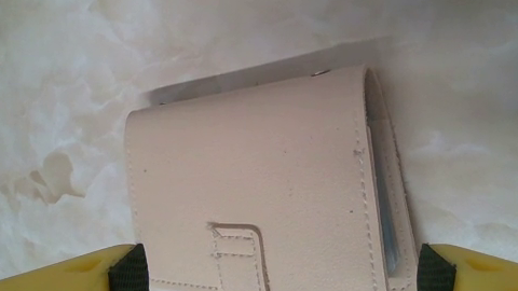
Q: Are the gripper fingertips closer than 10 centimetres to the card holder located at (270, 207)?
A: Yes
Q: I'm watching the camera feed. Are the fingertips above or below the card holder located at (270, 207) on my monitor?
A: Below
